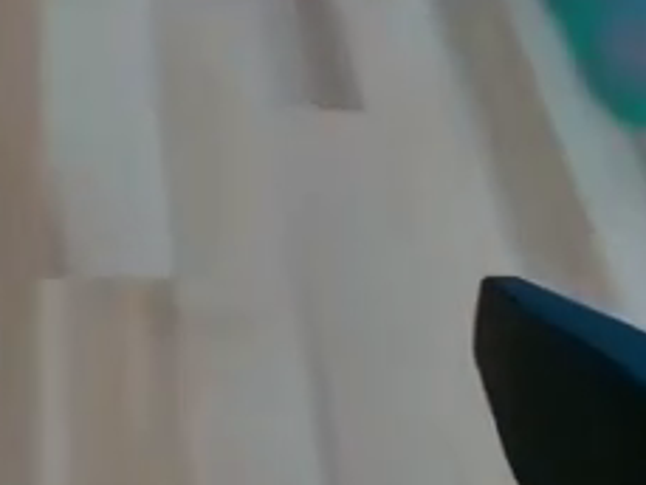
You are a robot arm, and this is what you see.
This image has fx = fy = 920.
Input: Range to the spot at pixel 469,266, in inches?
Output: About 14.2 in.
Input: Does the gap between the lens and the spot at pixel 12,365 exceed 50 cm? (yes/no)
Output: No.
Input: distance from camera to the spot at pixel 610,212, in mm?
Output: About 402 mm.
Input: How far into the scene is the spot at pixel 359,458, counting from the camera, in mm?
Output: About 302 mm.
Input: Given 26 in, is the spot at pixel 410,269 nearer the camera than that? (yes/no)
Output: Yes.
